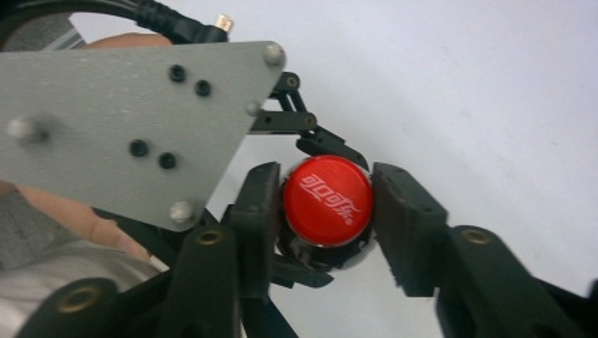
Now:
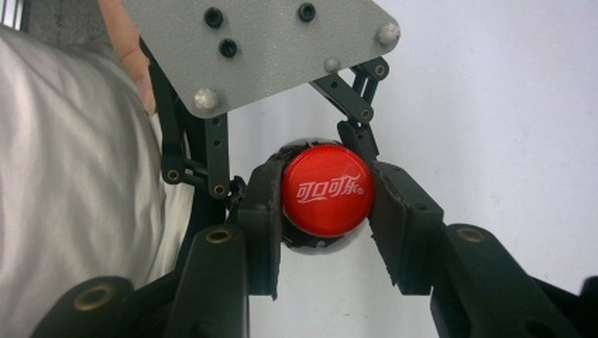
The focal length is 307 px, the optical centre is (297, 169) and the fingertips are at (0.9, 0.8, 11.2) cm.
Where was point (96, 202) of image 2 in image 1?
out of view
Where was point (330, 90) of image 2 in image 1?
[269, 126]
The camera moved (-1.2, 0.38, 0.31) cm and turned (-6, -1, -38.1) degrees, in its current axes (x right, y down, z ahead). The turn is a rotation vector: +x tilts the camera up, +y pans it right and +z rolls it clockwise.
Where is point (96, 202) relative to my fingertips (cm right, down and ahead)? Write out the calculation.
Same point in image 1: out of view, so can't triangulate
Depth by eye: about 27.0 cm
Right of the camera = (x - centre x) * depth / focal length = (96 - 297) * 27.0 / 307 = -17.7 cm
Down from the camera = (y - centre y) * depth / focal length = (202 - 169) * 27.0 / 307 = 2.9 cm
Offset = (right, down, depth) - fingertips = (-17.7, 2.9, 27.0) - (0.9, 0.8, 11.2) = (-18.6, 2.1, 15.8) cm
Between the fingers? no
